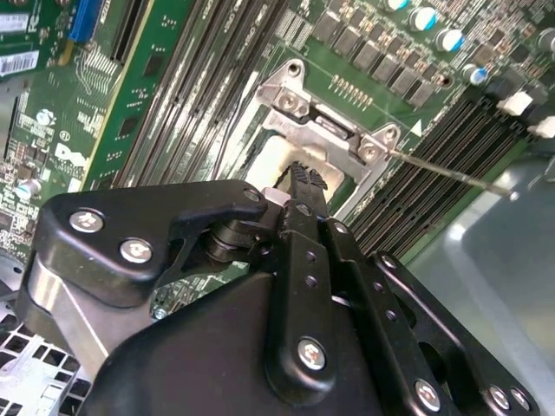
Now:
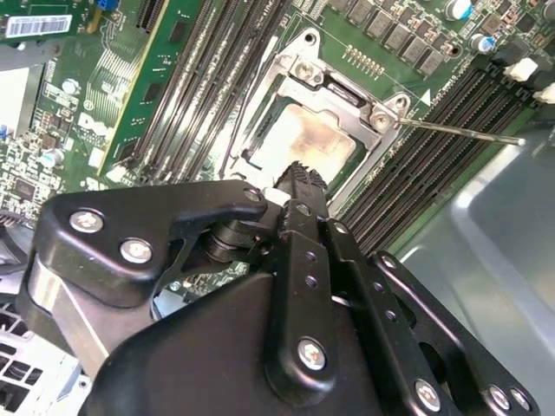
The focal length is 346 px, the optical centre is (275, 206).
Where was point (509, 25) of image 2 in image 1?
[502, 55]
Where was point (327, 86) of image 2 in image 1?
[314, 119]
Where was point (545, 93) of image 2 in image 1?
[540, 127]
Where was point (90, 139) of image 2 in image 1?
[68, 169]
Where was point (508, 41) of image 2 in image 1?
[501, 71]
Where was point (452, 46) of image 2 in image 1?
[443, 76]
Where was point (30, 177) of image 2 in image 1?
[7, 207]
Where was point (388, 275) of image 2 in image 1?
on the gripper
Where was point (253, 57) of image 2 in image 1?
[235, 88]
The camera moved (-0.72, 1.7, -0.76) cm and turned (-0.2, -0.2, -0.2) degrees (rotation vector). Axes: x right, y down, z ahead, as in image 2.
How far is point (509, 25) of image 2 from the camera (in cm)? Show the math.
Match in image 1: (502, 55)
Lens distortion: small
Without the rotation = (502, 55) rotated by (0.2, 0.2, 0.2) degrees = (505, 54)
Disparity in y = 54 − 25 = 29 px
Pixels from centre = 54 − 206 = -152 px
Depth = (focal length × move down − pixels from centre × move ahead) ÷ disparity = (346 × 1.7 − (-152) × (-0.76)) ÷ 29 = (588.2 − 115.52) ÷ 29 = 472.68 ÷ 29 = 16.3 cm
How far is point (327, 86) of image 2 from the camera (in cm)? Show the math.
Match in image 1: (314, 119)
Lens distortion: small
Without the rotation = (314, 119) rotated by (0.2, 0.2, 0.2) degrees = (316, 118)
Disparity in y = 118 − 86 = 32 px
Pixels from centre = 118 − 206 = -88 px
Depth = (focal length × move down − pixels from centre × move ahead) ÷ disparity = (346 × 1.7 − (-88) × (-0.76)) ÷ 32 = (588.2 − 66.88) ÷ 32 = 521.32 ÷ 32 = 16.3 cm
